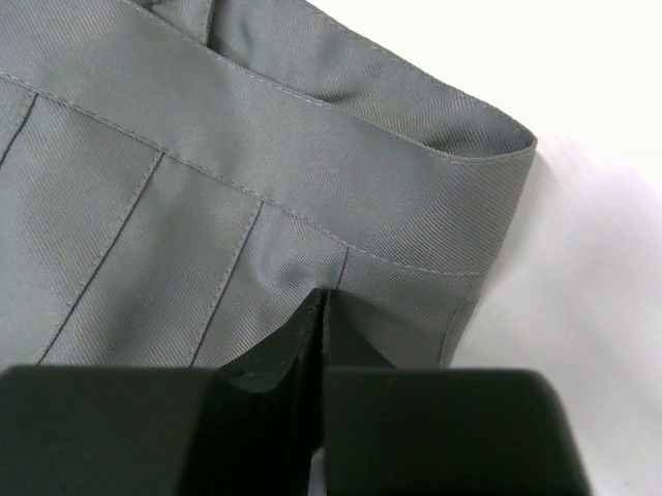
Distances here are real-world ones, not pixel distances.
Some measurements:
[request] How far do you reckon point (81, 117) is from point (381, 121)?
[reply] The vector from point (81, 117) to point (381, 121) has a length of 98 mm.
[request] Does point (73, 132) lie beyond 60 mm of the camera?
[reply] yes
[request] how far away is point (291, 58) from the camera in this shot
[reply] Point (291, 58) is at a depth of 135 mm.
